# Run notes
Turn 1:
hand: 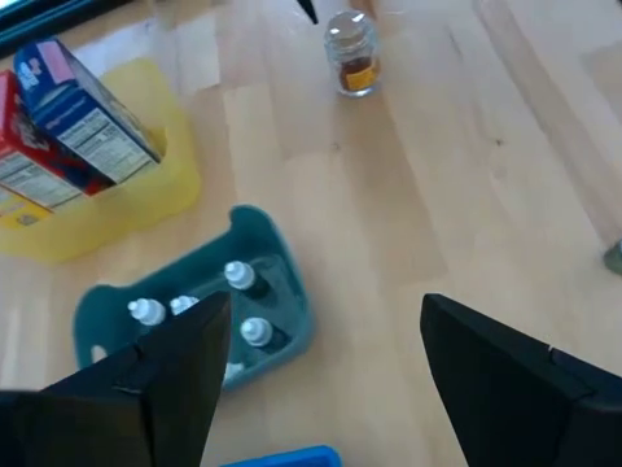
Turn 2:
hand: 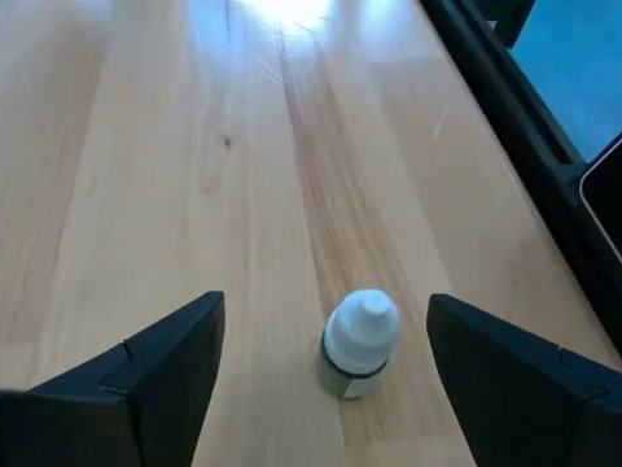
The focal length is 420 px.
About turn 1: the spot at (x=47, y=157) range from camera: 12.1 inches
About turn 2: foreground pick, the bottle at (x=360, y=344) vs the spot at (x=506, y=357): the spot at (x=506, y=357)
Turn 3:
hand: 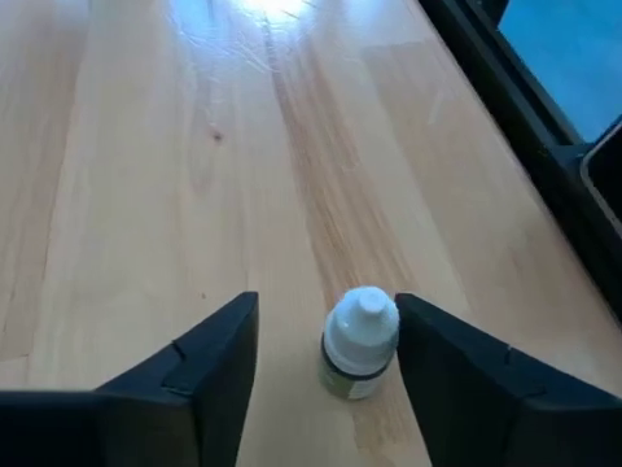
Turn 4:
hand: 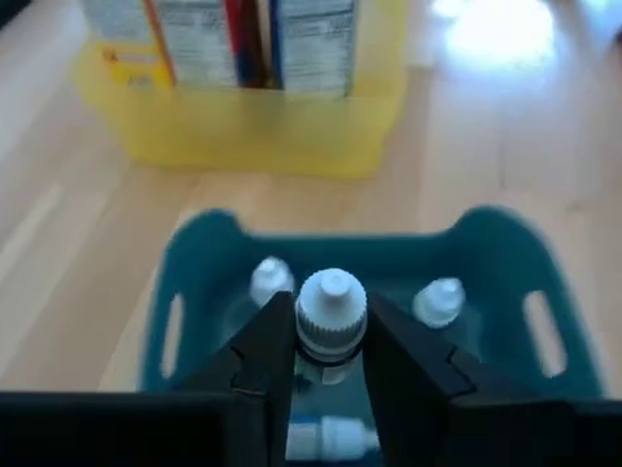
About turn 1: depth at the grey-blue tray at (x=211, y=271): 12.4 inches
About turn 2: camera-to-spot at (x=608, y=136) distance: 58.0 inches
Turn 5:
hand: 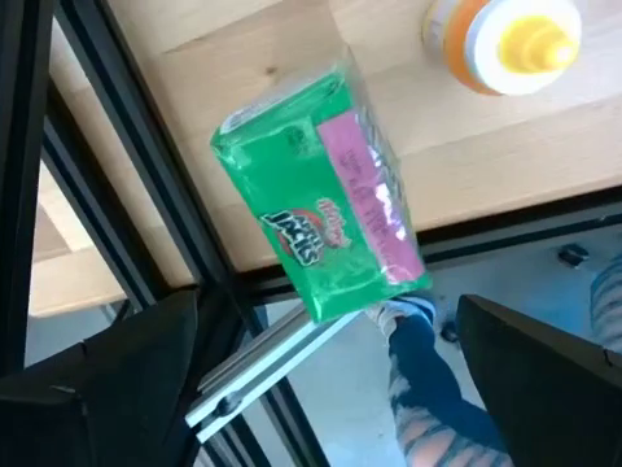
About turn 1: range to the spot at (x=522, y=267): 10.9 inches
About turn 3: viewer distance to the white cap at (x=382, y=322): 3.6 inches
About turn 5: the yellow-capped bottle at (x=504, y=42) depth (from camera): 4.6 inches
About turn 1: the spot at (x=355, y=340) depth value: 11.2 inches
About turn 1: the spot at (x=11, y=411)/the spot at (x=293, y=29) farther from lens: the spot at (x=293, y=29)
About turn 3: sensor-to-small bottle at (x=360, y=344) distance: 3.6 inches
